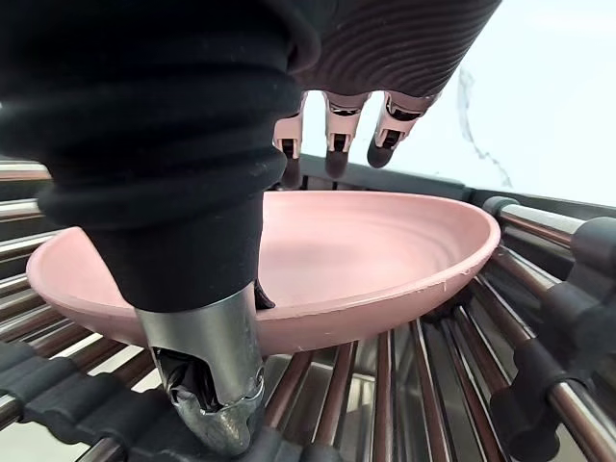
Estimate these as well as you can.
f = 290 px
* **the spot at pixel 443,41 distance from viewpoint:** 7.1 centimetres.
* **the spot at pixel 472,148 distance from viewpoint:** 37.7 centimetres.
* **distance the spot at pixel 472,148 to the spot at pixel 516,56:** 11.5 centimetres.
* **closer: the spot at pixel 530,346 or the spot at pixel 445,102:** The spot at pixel 530,346.
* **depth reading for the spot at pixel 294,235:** 22.6 centimetres.
